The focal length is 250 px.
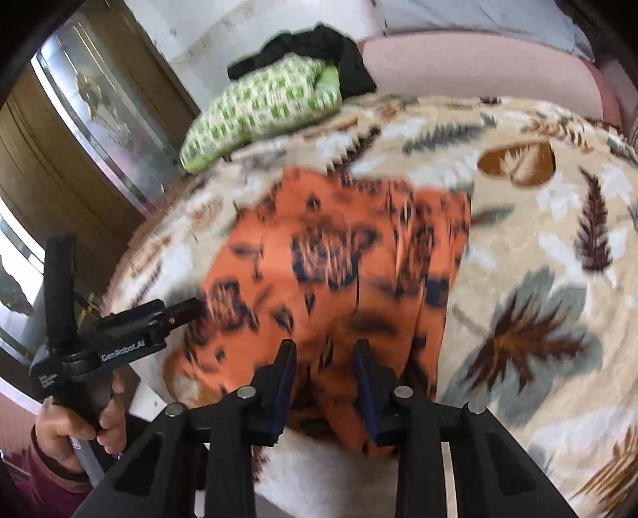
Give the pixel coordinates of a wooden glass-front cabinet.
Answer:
[95,130]

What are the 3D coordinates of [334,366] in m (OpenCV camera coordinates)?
(0.006, 0.046, 0.124)

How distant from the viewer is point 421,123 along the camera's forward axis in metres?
0.36

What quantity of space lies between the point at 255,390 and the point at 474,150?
0.40 m

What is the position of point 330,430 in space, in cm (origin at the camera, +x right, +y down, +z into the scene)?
(0.4, 8.3, 11.6)

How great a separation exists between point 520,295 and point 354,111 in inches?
21.14

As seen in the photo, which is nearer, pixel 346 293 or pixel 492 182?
pixel 346 293

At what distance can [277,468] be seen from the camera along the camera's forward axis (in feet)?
0.51

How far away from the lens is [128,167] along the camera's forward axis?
0.74m

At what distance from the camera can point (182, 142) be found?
3.079ft

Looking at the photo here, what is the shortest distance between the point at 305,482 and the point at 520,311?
0.729 feet

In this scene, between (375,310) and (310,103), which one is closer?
(375,310)

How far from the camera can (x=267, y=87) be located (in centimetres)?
44.2

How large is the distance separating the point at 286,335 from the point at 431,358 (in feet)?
0.31

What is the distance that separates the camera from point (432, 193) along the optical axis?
201mm

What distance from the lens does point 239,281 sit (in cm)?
21.0

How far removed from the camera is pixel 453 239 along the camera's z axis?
16.7 centimetres

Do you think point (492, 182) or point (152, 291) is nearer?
point (492, 182)
